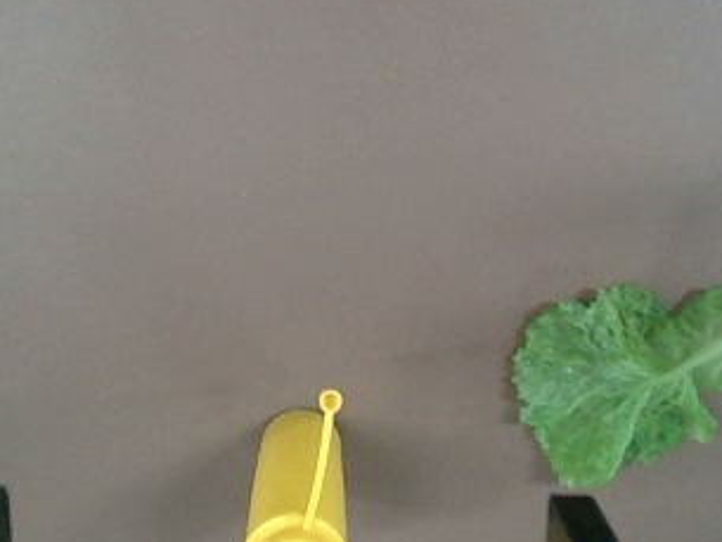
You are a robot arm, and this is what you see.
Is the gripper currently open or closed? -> The gripper appears to be open, as its dark fingertips are well apart at the bottom of the view.
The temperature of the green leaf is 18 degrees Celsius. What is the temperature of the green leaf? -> The temperature of the green leaf is 18 degrees Celsius.
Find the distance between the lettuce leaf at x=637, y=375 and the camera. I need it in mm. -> I'd say 540mm.
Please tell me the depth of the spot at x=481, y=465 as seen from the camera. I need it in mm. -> 569mm from the camera.
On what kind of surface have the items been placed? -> The items are on a plain, greyish-brown surface.
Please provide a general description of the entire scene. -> A yellow plastic bottle with an attached strap is near the bottom of the view, and a frilly green leaf resembling lettuce is at the right. Both are on a plain greyish-brown surface that is otherwise empty. Dark gripper tips are partly visible along the lower part of the view.
